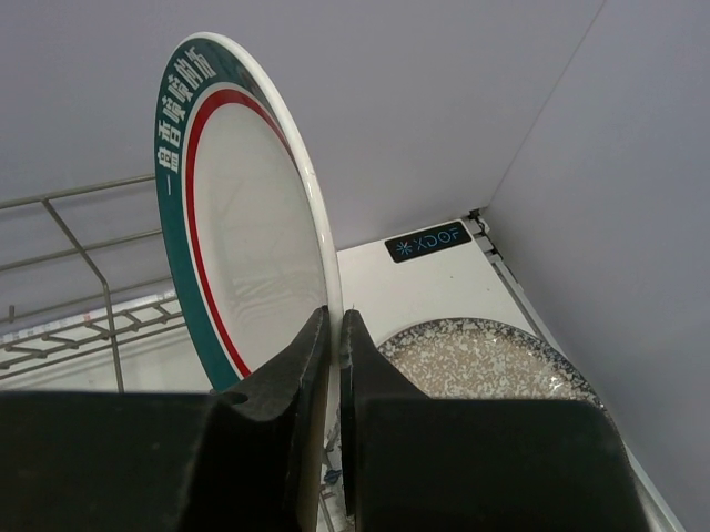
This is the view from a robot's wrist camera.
farther object (pixel column 94, row 202 | pixel column 334, row 499): Pixel column 94, row 202.
farther object (pixel column 91, row 484 | pixel column 688, row 323): Pixel column 688, row 323.
farther object (pixel column 404, row 514 | pixel column 598, row 299): Pixel column 598, row 299.
pixel column 639, row 207 z distance from camera: 38.5 centimeters.
